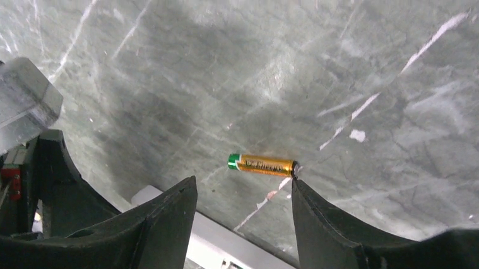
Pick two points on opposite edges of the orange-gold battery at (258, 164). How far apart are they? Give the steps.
True span ~ 4.3 cm
Opposite edges: (228, 161), (297, 169)
Span in pixels = sqrt((297 - 228)**2 + (169 - 161)**2) = 69 px
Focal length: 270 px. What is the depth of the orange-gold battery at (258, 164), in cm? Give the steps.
Depth = focal length * true span / span in pixels = 270 * 4.3 / 69 = 16.8 cm
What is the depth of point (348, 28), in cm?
11.9
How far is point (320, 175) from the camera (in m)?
0.159
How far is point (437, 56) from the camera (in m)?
0.110
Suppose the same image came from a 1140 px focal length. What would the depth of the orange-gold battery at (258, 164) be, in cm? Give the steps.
Depth = focal length * true span / span in pixels = 1140 * 4.3 / 69 = 71.0 cm
